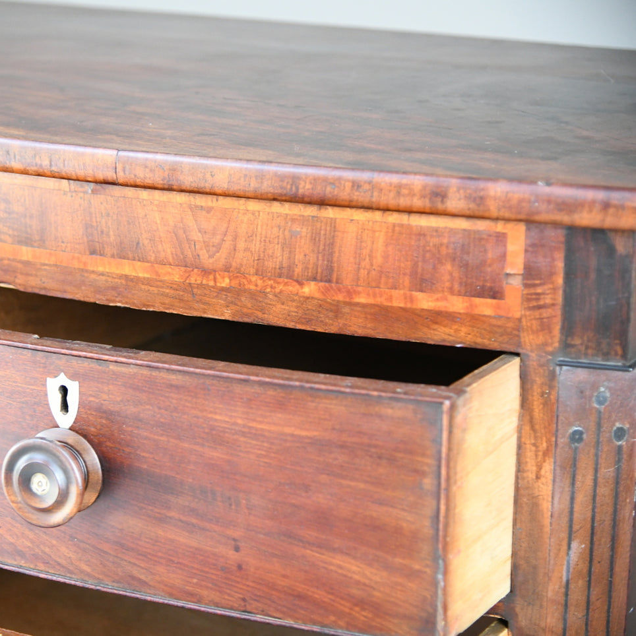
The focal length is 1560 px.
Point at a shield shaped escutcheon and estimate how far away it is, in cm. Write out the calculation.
Position in the image: (63, 400)
Edges: (60, 373), (66, 427)
Apparent size = sqrt((66 - 60)^2 + (427 - 373)^2) = 54 px
True size ≈ 3.1 cm
Distance from the camera = focal length * true size / apparent size = 1560 * 3.1 / 54 = 89.6 cm
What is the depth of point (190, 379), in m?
0.844
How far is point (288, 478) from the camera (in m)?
0.833
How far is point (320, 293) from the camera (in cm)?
87.6
